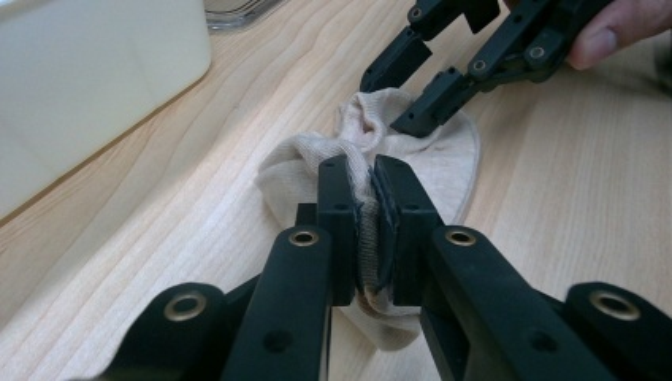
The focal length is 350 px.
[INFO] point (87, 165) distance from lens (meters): 0.166
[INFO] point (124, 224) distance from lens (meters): 0.151
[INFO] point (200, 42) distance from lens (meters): 0.188
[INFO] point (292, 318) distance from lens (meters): 0.051
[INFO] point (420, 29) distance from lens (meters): 0.184
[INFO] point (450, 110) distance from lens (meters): 0.169
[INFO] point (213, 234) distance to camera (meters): 0.153
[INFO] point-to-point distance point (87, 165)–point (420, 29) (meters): 0.183
